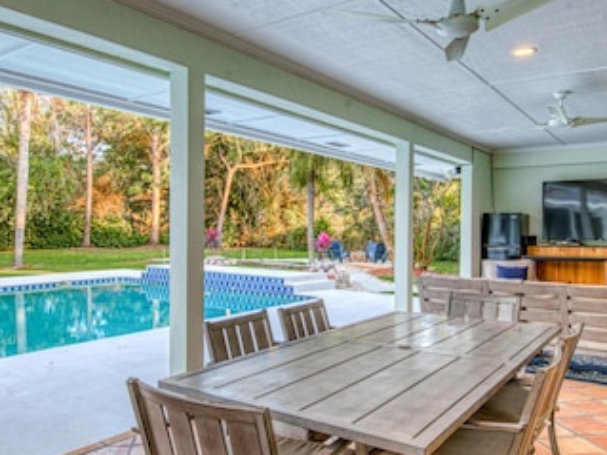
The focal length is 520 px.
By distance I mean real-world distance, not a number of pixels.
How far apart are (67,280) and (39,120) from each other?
6.62 meters

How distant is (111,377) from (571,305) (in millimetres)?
3770

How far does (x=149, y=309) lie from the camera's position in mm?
8942

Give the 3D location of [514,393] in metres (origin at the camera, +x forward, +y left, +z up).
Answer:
(2.67, -1.06, -0.84)

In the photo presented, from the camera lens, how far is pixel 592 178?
8.29 metres

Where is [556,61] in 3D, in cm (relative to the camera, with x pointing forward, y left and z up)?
(424, -202, 133)

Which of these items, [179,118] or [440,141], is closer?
[179,118]

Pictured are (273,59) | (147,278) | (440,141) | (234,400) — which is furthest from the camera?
(147,278)

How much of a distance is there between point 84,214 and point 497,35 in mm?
14858

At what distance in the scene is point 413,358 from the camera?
238cm

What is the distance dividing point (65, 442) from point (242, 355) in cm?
132

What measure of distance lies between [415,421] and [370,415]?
0.46ft

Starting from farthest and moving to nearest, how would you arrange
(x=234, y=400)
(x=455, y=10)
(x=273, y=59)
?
(x=273, y=59) → (x=455, y=10) → (x=234, y=400)

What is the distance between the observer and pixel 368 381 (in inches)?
79.2

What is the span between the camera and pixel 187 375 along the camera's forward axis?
2.05m

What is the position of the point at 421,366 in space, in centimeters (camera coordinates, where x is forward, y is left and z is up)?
(225, -50, -60)

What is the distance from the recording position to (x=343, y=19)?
334cm

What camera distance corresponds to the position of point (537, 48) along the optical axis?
3927mm

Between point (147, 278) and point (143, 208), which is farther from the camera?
point (143, 208)

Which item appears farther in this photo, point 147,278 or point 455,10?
point 147,278

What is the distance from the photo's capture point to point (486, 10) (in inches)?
102

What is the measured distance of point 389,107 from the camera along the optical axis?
5694 millimetres

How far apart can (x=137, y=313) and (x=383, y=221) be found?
728cm
